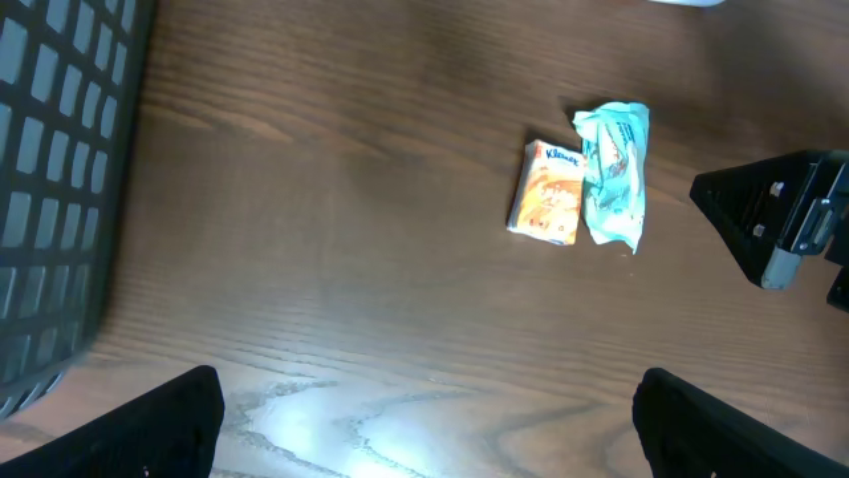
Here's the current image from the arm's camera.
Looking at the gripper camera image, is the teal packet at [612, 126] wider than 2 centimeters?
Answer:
yes
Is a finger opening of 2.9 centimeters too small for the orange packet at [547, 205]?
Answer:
yes
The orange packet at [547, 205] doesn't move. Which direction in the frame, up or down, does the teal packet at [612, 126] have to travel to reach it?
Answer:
down
